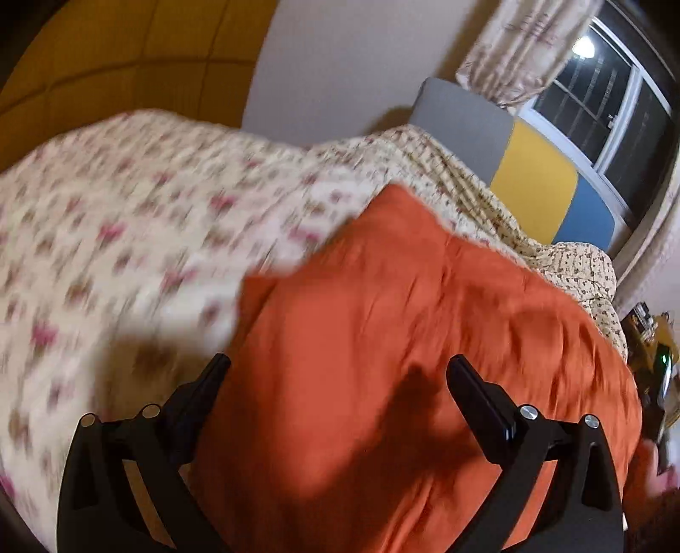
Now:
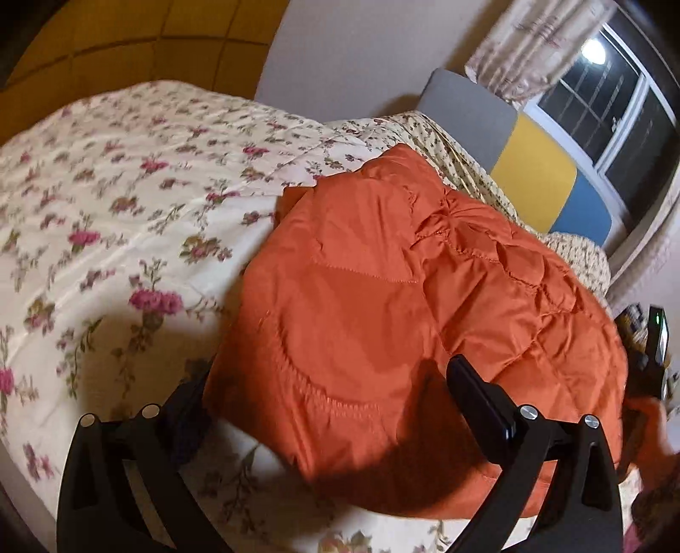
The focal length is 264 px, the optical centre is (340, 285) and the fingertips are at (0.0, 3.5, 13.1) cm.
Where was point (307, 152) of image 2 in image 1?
[283, 198]
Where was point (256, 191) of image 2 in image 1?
[217, 270]
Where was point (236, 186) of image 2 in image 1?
[195, 262]
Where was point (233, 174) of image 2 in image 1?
[194, 241]
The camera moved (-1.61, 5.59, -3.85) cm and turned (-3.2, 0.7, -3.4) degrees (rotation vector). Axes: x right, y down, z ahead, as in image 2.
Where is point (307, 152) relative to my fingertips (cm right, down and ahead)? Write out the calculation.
In image 1: (283, 198)
Lens distortion: too large to triangulate
Estimated depth ≈ 30.1 cm
Right of the camera ≈ -4.2 cm
Down from the camera ≈ -16.8 cm
From the fingertips = (right, down, depth) - fingertips = (-4.2, -16.8, 30.1) - (0.0, 3.5, 13.1) = (-4.2, -20.3, 17.0) cm
Would the fingertips close on that exact spot? no
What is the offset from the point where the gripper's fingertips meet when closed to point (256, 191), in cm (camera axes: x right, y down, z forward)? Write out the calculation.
In image 1: (217, 270)
Lens distortion: too large to triangulate
Estimated depth ≈ 21.4 cm
Right of the camera ≈ -7.3 cm
Down from the camera ≈ -8.3 cm
From the fingertips = (right, down, depth) - fingertips = (-7.3, -8.3, 21.4) - (0.0, 3.5, 13.1) = (-7.3, -11.8, 8.3) cm
Would the fingertips close on that exact spot? no
